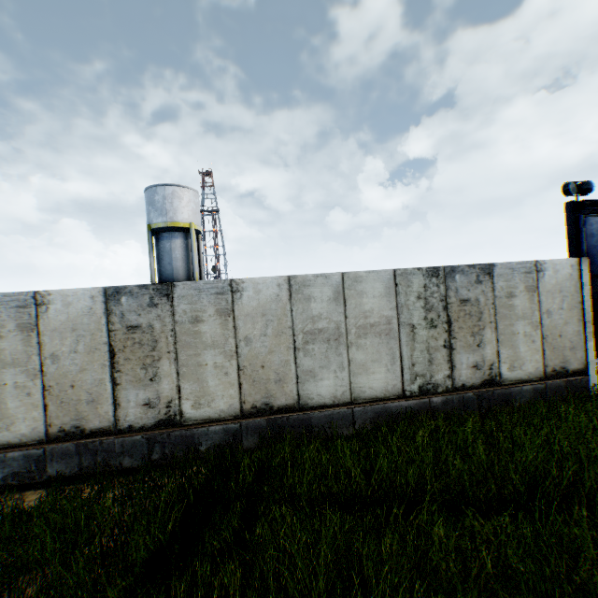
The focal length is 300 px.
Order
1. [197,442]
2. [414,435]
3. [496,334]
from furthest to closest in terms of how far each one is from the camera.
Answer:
[496,334], [197,442], [414,435]

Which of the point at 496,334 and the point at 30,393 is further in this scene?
the point at 496,334

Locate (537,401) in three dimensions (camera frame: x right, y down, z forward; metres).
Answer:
(5.80, 2.49, 7.27)

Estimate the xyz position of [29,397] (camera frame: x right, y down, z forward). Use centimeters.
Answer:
(-517, 189, 573)

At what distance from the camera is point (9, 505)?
4.84 meters

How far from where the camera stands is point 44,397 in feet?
18.9

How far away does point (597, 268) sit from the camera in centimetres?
1147

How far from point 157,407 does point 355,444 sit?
13.1 ft

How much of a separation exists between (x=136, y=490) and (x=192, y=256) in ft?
67.8

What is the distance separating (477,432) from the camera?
611 cm

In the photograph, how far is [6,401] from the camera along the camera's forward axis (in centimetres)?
568

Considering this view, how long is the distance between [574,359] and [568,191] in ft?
25.9

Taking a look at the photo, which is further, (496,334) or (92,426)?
(496,334)

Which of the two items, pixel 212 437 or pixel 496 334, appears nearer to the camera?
pixel 212 437

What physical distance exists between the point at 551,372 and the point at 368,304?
5.01 m

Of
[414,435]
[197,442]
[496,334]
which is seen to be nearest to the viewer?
[414,435]

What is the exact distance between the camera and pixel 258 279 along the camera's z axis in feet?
20.9

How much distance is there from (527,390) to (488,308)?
221 centimetres

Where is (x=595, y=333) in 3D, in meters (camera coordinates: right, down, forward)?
(11.34, 1.30, 11.43)

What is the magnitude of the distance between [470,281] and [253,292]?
5.08 meters

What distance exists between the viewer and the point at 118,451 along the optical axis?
5.92 m

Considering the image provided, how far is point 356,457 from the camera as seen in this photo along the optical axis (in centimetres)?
529

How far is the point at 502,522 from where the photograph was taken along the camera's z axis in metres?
3.74
